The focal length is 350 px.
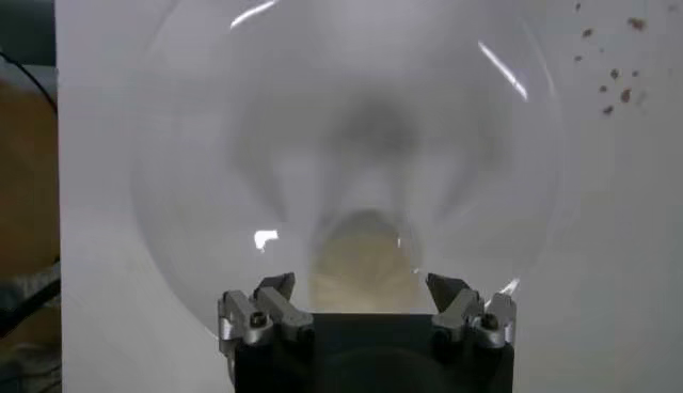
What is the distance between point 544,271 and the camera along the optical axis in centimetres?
30.6

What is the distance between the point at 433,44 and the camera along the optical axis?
0.268 m

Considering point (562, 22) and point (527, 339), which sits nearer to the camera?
point (562, 22)

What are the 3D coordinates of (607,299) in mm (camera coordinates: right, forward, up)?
(235, 314, -88)

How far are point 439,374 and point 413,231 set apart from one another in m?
0.164

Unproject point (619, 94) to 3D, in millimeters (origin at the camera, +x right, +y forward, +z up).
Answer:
(229, 293, 88)

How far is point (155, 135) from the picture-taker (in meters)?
0.255

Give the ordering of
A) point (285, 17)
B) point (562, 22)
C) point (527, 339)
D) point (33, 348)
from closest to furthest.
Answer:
point (285, 17) → point (562, 22) → point (527, 339) → point (33, 348)

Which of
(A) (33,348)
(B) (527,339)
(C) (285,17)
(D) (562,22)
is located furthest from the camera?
(A) (33,348)

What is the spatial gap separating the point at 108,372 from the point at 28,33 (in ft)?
2.679

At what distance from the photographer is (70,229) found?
273mm

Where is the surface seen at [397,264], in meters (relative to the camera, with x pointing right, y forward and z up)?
(0.040, 0.272, -0.049)

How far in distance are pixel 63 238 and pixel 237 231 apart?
0.134m

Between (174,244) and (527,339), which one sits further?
(527,339)

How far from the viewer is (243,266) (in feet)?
0.926

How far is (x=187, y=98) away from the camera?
25.7 cm

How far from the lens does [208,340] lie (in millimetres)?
289

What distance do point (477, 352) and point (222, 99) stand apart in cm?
23.4

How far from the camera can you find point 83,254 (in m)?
0.275

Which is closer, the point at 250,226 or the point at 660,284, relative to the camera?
the point at 250,226

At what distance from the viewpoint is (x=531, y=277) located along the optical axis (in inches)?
12.07

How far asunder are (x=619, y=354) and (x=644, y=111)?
21.7 centimetres

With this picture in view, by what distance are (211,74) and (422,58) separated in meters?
0.158
